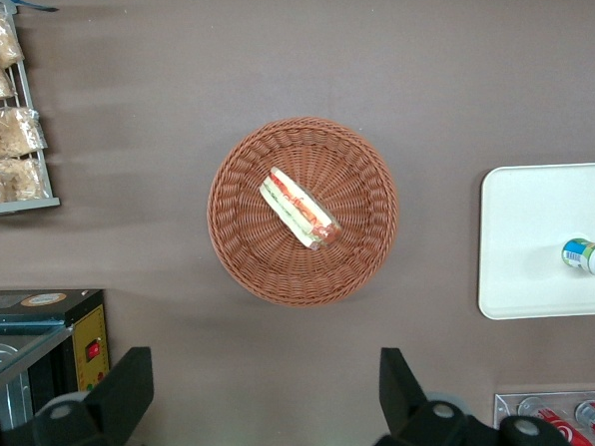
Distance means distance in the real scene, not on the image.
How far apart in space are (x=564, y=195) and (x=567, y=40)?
0.24 metres

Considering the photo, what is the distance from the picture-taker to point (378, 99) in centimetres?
60.0

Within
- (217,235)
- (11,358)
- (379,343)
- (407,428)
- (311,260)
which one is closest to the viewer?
(407,428)

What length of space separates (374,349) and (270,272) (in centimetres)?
24.6

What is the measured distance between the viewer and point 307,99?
0.60 metres

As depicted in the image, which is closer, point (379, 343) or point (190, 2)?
point (190, 2)

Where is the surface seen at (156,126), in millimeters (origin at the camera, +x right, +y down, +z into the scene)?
(-218, -149, 599)

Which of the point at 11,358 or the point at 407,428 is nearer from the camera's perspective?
the point at 407,428

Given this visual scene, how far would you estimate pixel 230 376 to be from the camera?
65.8 cm

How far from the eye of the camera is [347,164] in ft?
1.94

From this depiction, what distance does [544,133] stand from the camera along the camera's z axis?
60.9cm

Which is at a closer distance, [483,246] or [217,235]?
[217,235]

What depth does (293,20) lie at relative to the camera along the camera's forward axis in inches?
22.91

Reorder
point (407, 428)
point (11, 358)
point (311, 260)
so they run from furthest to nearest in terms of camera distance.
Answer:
point (311, 260)
point (11, 358)
point (407, 428)

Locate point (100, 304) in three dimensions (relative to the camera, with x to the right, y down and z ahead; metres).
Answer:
(-0.320, 0.133, 0.622)

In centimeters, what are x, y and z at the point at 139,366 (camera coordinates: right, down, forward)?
(-5.4, 4.9, 13.0)

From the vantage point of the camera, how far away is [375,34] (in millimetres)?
586

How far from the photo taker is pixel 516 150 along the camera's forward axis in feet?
2.01

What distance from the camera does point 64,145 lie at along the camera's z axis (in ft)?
1.97

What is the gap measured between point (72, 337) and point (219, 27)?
0.50 m

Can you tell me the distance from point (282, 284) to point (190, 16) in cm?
42.6

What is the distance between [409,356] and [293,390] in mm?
222

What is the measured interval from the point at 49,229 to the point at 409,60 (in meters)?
0.63
